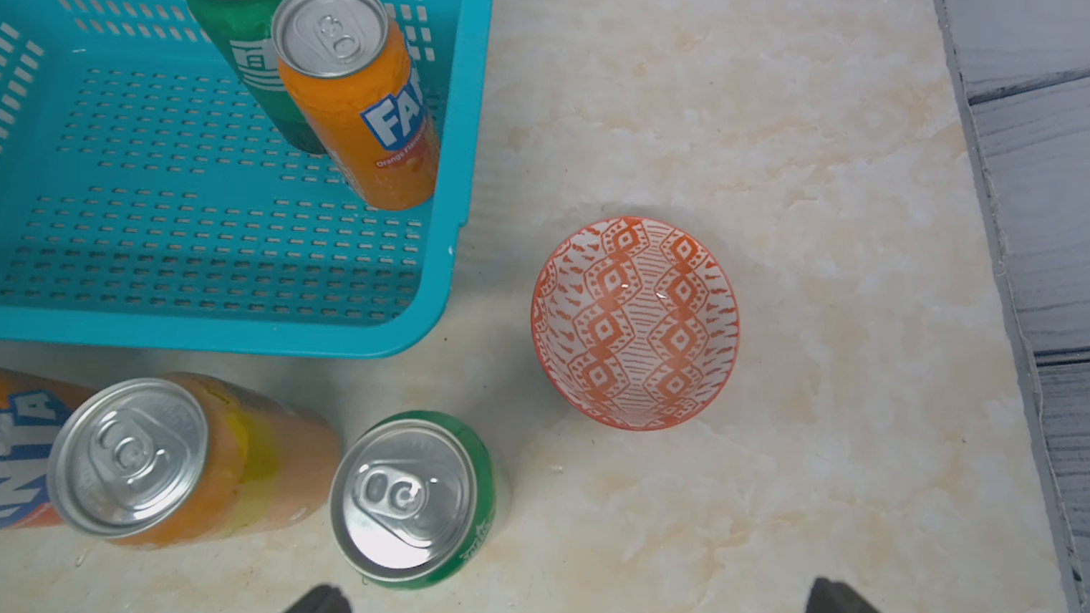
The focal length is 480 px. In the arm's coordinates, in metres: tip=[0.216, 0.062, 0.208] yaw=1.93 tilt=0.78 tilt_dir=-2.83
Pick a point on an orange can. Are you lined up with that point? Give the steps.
Orange can: at (357, 92)
Spot straight below the gripper: (568, 522)
Offset right in the picture ≈ -0.106 m
Offset up in the picture ≈ 0.186 m
Picture right, in the arm's axes = (cos(yaw), sin(yaw)) = (cos(1.93), sin(1.93)) = (-0.352, 0.936)
Picture up, in the arm's axes = (-sin(yaw), cos(yaw)) = (-0.936, -0.352)
Move = offset right × picture right + offset up × picture up = -0.106 × (-0.352, 0.936) + 0.186 × (-0.936, -0.352) = (-0.137, -0.165) m
New position = tip + move = (0.216, 0.062) + (-0.137, -0.165) = (0.079, -0.103) m
Length of the move = √((-0.137)² + (-0.165)²) = 0.214 m
Lined up (within 0.02 m)? 0.214 ≥ 0.02, so no
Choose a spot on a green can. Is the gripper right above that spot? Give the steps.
Green can: at (244, 10)
Spot straight below the gripper: (568, 522)
Offset right in the picture ≈ -0.165 m
Offset up in the picture ≈ 0.225 m
Picture right, in the arm's axes = (cos(yaw), sin(yaw)) = (cos(1.93), sin(1.93)) = (-0.352, 0.936)
Picture up, in the arm's axes = (-sin(yaw), cos(yaw)) = (-0.936, -0.352)
Move = offset right × picture right + offset up × picture up = -0.165 × (-0.352, 0.936) + 0.225 × (-0.936, -0.352) = (-0.153, -0.234) m
New position = tip + move = (0.216, 0.062) + (-0.153, -0.234) = (0.063, -0.172) m
Length of the move = √((-0.153)² + (-0.234)²) = 0.280 m
Lined up (within 0.02 m)? 0.280 ≥ 0.02, so no
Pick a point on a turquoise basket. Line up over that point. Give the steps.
Turquoise basket: at (89, 233)
Spot straight below the gripper: (568, 522)
Offset right in the picture ≈ -0.315 m
Offset up in the picture ≈ 0.164 m
Picture right, in the arm's axes = (cos(yaw), sin(yaw)) = (cos(1.93), sin(1.93)) = (-0.352, 0.936)
Picture up, in the arm's axes = (-sin(yaw), cos(yaw)) = (-0.936, -0.352)
Move = offset right × picture right + offset up × picture up = -0.315 × (-0.352, 0.936) + 0.164 × (-0.936, -0.352) = (-0.043, -0.353) m
New position = tip + move = (0.216, 0.062) + (-0.043, -0.353) = (0.173, -0.291) m
Length of the move = √((-0.043)² + (-0.353)²) = 0.356 m
Lined up before moving (within 0.02 m)? 0.356 ≥ 0.02, so no
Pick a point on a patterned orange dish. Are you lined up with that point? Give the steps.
Patterned orange dish: at (636, 321)
Spot straight below the gripper: (568, 522)
Offset right in the picture ≈ 0.041 m
Offset up in the picture ≈ 0.113 m
Picture right, in the arm's axes = (cos(yaw), sin(yaw)) = (cos(1.93), sin(1.93)) = (-0.352, 0.936)
Picture up, in the arm's axes = (-sin(yaw), cos(yaw)) = (-0.936, -0.352)
Move = offset right × picture right + offset up × picture up = 0.041 × (-0.352, 0.936) + 0.113 × (-0.936, -0.352) = (-0.120, -0.001) m
New position = tip + move = (0.216, 0.062) + (-0.120, -0.001) = (0.096, 0.061) m
Length of the move = √((-0.120)² + (-0.001)²) = 0.120 m
Lined up (within 0.02 m)? 0.120 ≥ 0.02, so no
